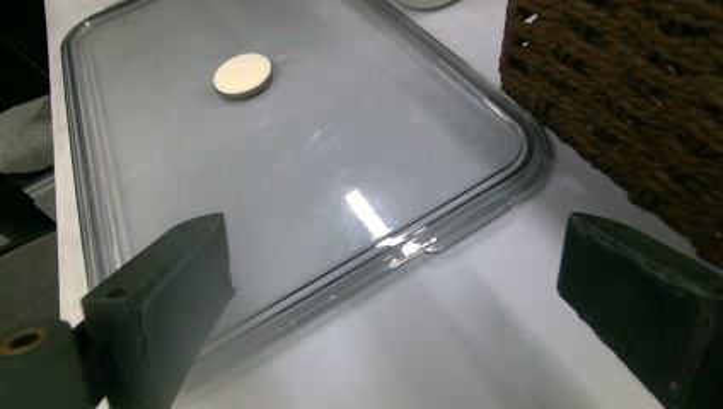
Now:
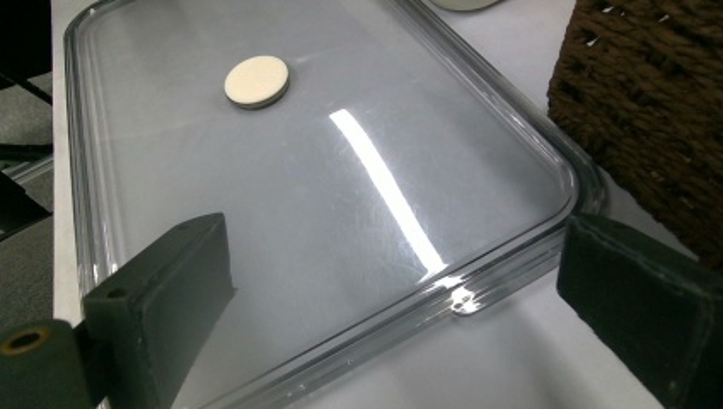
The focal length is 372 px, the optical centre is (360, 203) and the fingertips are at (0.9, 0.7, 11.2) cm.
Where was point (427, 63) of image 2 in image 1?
[395, 53]
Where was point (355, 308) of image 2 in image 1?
[337, 255]
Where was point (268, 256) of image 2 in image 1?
[258, 220]
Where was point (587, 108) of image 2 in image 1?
[530, 76]
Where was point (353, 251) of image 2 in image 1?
[334, 209]
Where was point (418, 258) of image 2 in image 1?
[391, 210]
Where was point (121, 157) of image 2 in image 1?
[119, 147]
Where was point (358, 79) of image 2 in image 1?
[334, 69]
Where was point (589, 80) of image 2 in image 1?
[529, 52]
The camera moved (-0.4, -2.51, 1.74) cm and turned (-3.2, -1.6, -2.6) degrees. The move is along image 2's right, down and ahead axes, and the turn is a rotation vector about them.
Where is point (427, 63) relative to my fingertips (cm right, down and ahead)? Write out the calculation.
Same point in image 1: (395, 53)
Lens distortion: small
Corrected for the turn = (395, 53) rotated by (3.2, 1.6, 2.6) degrees = (414, 30)
Parallax in y = 30 - 63 = -33 px
Pixels from centre = 30 - 203 = -173 px
Depth = (focal length * move down - pixels from centre * move ahead) / parallax = (372 * (-2.51) - (-173) * 1.74) / (-33) = (-933.72 - (-301.02)) / (-33) = -632.7 / (-33) = 19.2 cm
Right of the camera = (x - centre x) * depth / focal length = (427 - 360) * 19.2 / 372 = 3.5 cm
Down from the camera = (y - centre y) * depth / focal length = (63 - 203) * 19.2 / 372 = -7.2 cm
From the fingertips = (right, down, depth) - fingertips = (3.5, -7.2, 19.2) - (0.9, 0.7, 11.2) = (2.6, -7.9, 8.0) cm
Would closing now pinch that exact spot? no
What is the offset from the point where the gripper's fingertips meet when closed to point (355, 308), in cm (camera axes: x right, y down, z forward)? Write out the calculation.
Same point in image 1: (337, 255)
Lens distortion: small
Corrected for the turn = (337, 255) rotated by (3.2, 1.6, 2.6) degrees = (346, 233)
Parallax in y = 233 - 308 = -75 px
Pixels from centre = 233 - 203 = 30 px
Depth = (focal length * move down - pixels from centre * move ahead) / parallax = (372 * (-2.51) - 30 * 1.74) / (-75) = (-933.72 - 52.2) / (-75) = -985.92 / (-75) = 13.1 cm
Right of the camera = (x - centre x) * depth / focal length = (355 - 360) * 13.1 / 372 = -0.2 cm
Down from the camera = (y - centre y) * depth / focal length = (308 - 203) * 13.1 / 372 = 3.7 cm
From the fingertips = (right, down, depth) - fingertips = (-0.2, 3.7, 13.1) - (0.9, 0.7, 11.2) = (-1.1, 3.0, 1.9) cm
Would closing now pinch that exact spot? no
